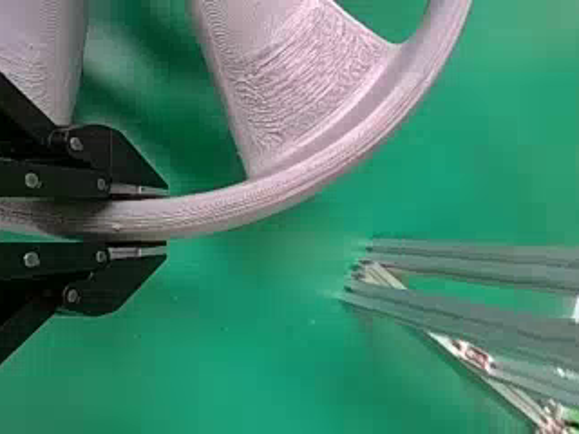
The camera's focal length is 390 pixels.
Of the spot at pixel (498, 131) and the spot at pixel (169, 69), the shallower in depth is the spot at pixel (169, 69).
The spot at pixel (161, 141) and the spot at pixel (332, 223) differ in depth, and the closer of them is the spot at pixel (161, 141).
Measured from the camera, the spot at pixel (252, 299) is 290 millimetres away.
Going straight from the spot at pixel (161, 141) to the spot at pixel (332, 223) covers 144 millimetres.
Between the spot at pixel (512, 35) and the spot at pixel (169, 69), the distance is 406 millimetres.
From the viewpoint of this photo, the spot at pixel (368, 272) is 319 millimetres away.
